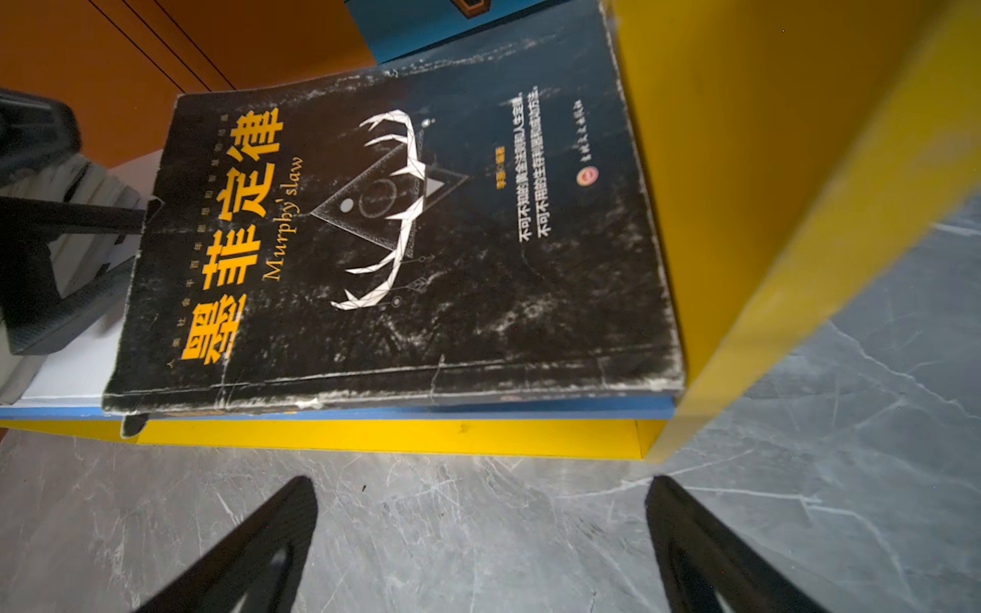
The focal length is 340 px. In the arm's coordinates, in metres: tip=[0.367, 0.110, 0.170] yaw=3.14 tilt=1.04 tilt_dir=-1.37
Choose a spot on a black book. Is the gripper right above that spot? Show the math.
Black book: at (400, 237)
Spot straight below the gripper: (557, 505)
Error right in the image: about -0.022 m
Error up in the image: about 0.078 m
Image right, in the arm's axes = (cos(yaw), sin(yaw)) = (cos(3.14), sin(3.14)) = (-1.000, 0.002)
Image up, in the arm's axes = (-sin(yaw), cos(yaw)) = (-0.002, -1.000)
Move = error right * image right + error up * image up = -0.022 * (-1.000, 0.002) + 0.078 * (-0.002, -1.000) = (0.022, -0.078) m
New position = tip + move = (0.367, 0.110) + (0.022, -0.078) = (0.389, 0.032) m
Length of the move = sqrt(0.022^2 + (-0.078)^2) = 0.081 m
Lined up (within 0.02 m)? 0.081 >= 0.02, so no
